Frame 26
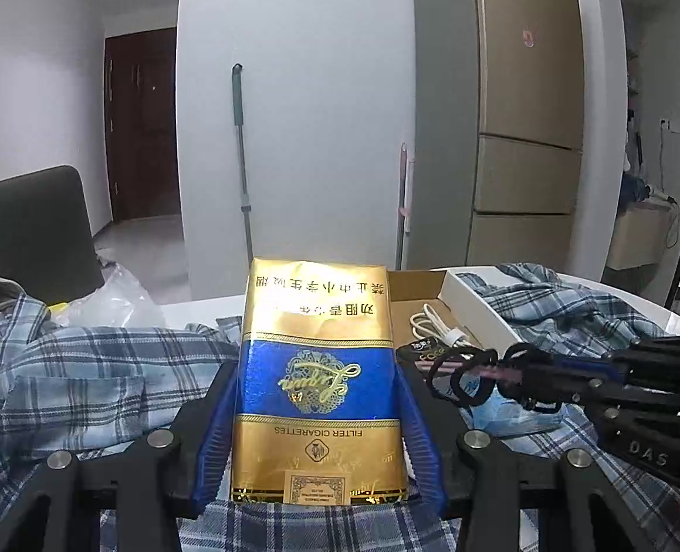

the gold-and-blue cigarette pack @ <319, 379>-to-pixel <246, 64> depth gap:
102.8 centimeters
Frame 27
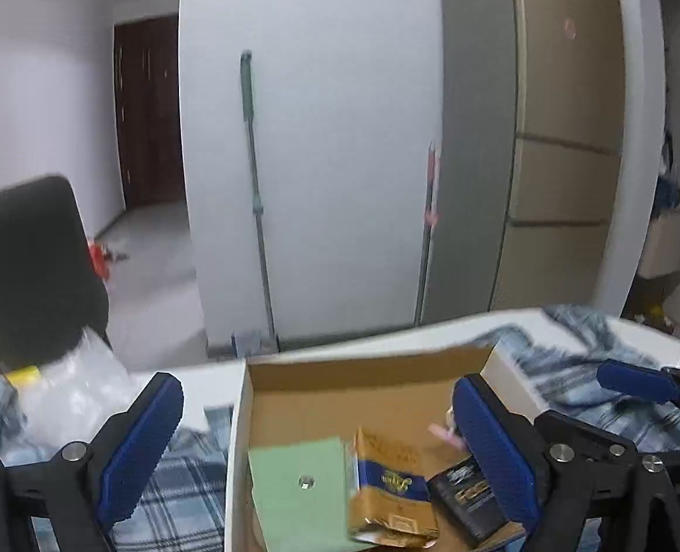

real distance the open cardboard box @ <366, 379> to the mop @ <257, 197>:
99.7 centimeters
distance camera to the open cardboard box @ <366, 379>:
31.8 centimeters
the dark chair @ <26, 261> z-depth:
61.4 centimeters
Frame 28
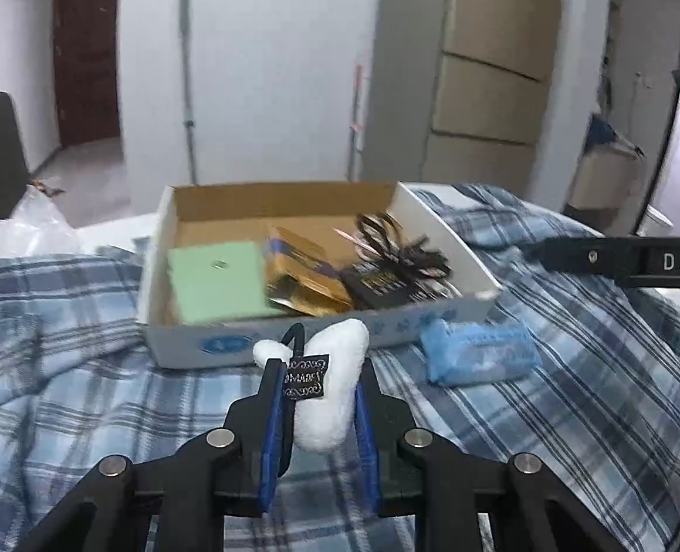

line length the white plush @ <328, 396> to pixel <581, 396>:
22.6 centimeters
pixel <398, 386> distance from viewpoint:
21.6 centimeters
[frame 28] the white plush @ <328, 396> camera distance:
10.2 centimeters
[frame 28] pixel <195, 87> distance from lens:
107.0 centimeters
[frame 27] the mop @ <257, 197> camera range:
119.6 centimeters
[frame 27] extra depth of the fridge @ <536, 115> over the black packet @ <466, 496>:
60.9 centimeters
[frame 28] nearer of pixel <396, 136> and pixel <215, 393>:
Pixel <215, 393>
